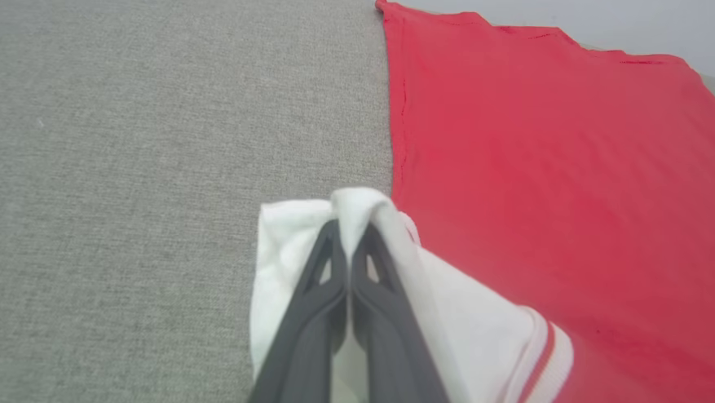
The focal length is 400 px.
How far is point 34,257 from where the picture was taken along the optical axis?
6.26 inches

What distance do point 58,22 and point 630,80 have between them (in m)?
0.474

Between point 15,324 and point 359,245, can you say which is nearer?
point 359,245

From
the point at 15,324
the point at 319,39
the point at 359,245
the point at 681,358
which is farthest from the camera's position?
the point at 319,39

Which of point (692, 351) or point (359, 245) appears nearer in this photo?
point (359, 245)

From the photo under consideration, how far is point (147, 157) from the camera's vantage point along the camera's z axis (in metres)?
0.199

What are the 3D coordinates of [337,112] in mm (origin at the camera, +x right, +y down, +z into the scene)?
(-13, -55, 246)

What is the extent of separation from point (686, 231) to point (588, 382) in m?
0.139

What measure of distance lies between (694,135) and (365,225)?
0.369 metres

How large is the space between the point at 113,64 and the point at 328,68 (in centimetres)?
13.4

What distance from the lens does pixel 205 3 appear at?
0.318 m

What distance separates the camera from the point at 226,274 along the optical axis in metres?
0.168

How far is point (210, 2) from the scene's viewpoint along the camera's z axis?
32.3cm

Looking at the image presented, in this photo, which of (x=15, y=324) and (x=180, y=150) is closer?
(x=15, y=324)

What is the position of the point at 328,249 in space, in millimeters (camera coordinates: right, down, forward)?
(-7, 11, 90)

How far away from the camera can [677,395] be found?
0.562 feet

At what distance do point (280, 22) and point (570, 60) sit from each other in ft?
0.877

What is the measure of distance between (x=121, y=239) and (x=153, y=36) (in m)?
0.166

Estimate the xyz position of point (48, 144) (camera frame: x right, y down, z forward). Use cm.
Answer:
(-15.3, -2.8, 19.4)

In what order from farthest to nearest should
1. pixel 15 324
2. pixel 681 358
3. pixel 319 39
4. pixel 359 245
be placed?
1. pixel 319 39
2. pixel 681 358
3. pixel 15 324
4. pixel 359 245

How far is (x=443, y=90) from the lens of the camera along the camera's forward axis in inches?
11.22

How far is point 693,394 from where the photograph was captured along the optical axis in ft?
0.566

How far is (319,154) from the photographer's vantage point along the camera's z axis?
220 millimetres
